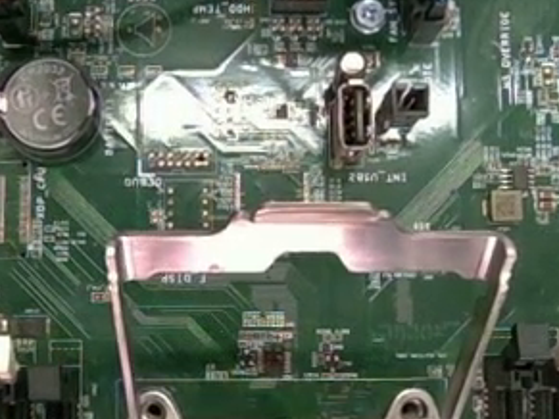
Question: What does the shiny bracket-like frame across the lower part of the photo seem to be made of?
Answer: Shiny metal

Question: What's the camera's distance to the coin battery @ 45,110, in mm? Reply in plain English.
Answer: Maybe 164 millimeters.

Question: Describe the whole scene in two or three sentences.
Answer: The photo looks down on a printed circuit board covered with small chips, connectors and white printed labels. A shiny bracket-like frame stretches across the lower half, and a round component with a CE mark sits at the upper left. A bright glare reflects off the upper middle of the board.

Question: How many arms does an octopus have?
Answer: An octopus has eight arms.

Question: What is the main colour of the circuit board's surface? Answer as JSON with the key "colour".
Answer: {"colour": "green"}

